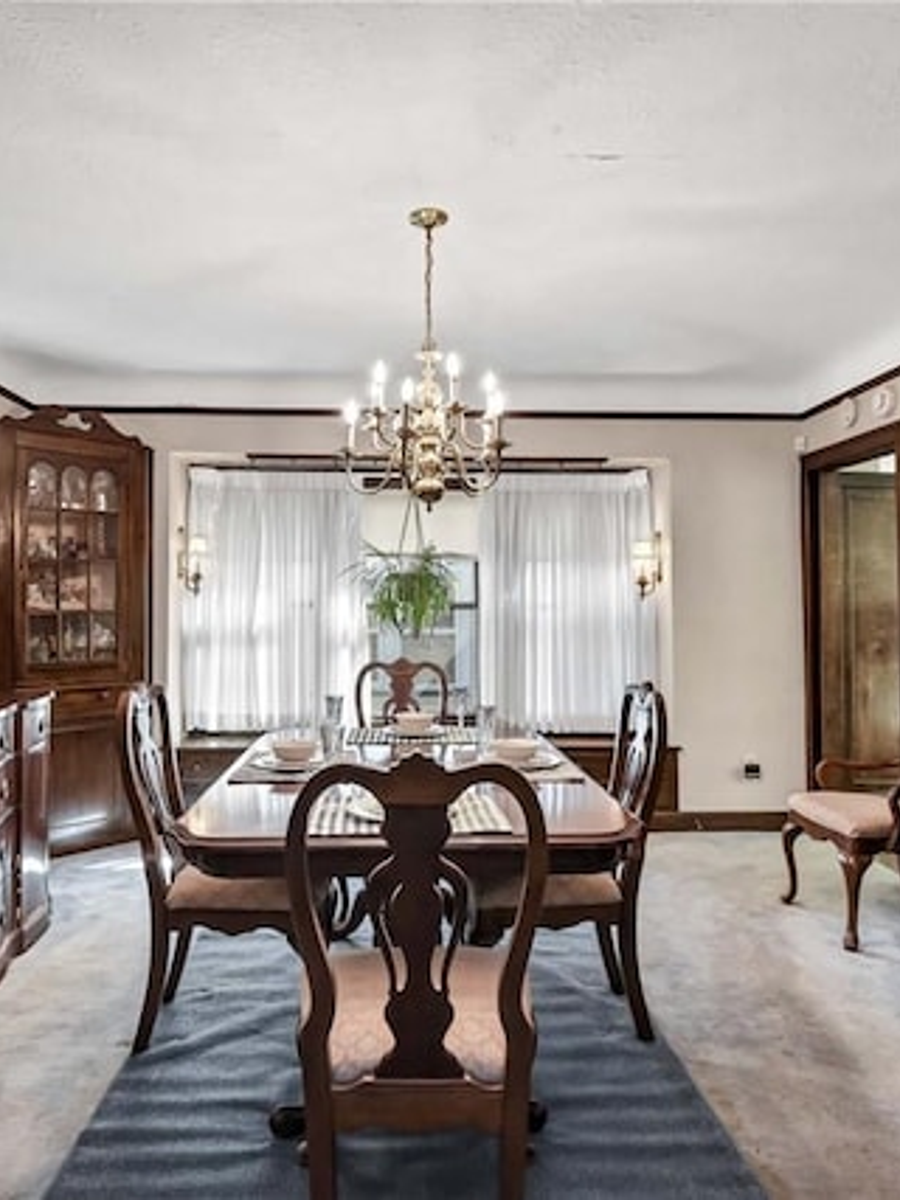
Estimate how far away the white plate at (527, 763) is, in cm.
320.9
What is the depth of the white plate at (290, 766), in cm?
315.0
